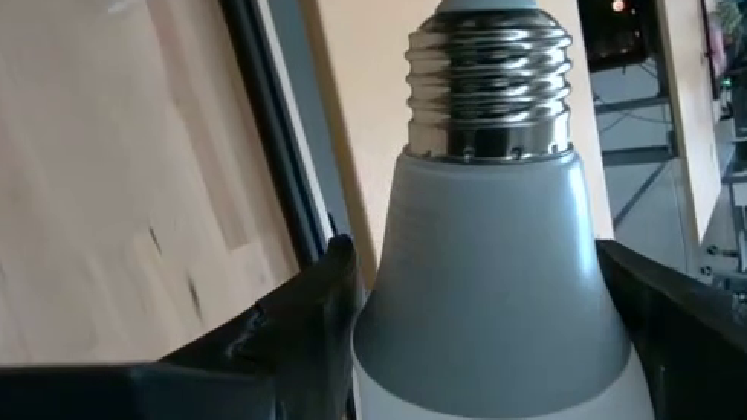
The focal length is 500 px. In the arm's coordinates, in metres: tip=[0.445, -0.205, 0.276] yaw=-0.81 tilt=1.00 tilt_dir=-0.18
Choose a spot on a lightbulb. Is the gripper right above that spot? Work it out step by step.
Lightbulb: pixel (491, 281)
Going straight down, the gripper lands at: (66, 257)
Gap right in the picture: about -0.023 m, ignoring height (the point only appears right of the landing spot because of the viewpoint)
Gap up in the picture: about -0.003 m
Picture right, in the arm's axes = (cos(yaw), sin(yaw)) = (cos(-0.81), sin(-0.81)) = (0.689, -0.724)
Picture up, in the arm's axes = (-sin(yaw), cos(yaw)) = (0.724, 0.689)
Move = gap right * picture right + gap up * picture up = -0.023 * (0.689, -0.724) + (-0.003) * (0.724, 0.689) = (-0.018, 0.015) m
Target = tip + move = (0.445, -0.205) + (-0.018, 0.015) = (0.427, -0.190) m
Length of the move = sqrt((-0.018)^2 + 0.015^2) = 0.023 m
Lined up (within 0.02 m)? 0.023 >= 0.02, so no
